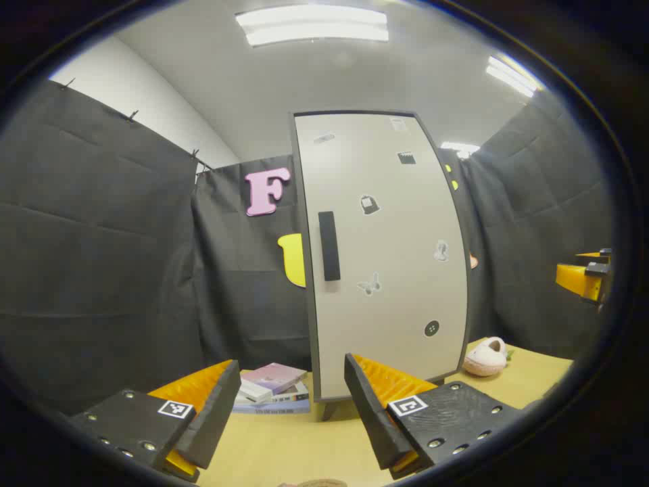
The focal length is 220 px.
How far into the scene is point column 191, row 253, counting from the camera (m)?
1.046m
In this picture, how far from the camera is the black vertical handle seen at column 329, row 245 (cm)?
45.7cm
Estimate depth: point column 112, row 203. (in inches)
22.2in
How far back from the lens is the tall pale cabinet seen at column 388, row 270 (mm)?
462mm
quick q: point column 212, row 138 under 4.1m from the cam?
Yes
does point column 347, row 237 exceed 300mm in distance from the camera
Yes
